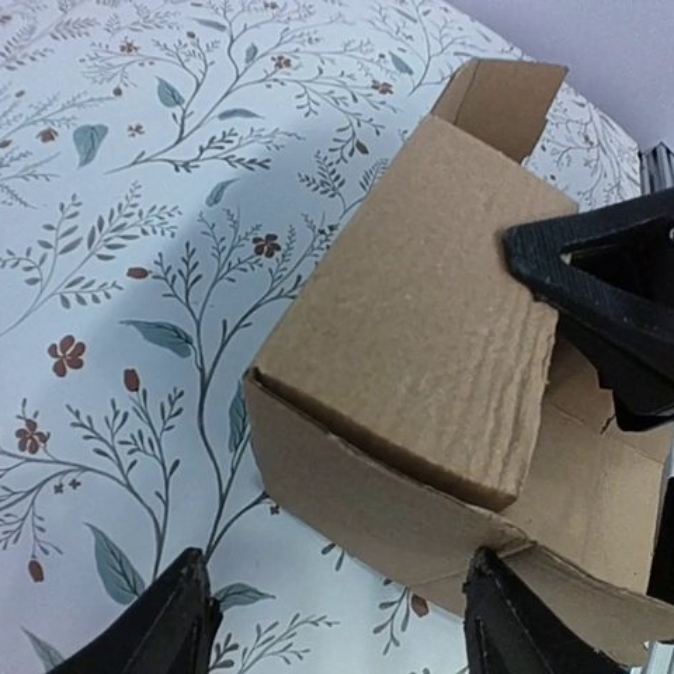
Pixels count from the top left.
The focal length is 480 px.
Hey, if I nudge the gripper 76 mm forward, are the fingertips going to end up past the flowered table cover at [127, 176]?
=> no
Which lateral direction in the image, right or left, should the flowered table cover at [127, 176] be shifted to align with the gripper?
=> right
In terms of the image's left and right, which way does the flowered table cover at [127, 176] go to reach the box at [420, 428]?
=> right
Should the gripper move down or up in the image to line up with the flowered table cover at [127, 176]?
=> up
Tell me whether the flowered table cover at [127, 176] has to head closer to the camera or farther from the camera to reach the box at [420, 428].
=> closer
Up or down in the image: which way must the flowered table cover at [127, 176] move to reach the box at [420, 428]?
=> down
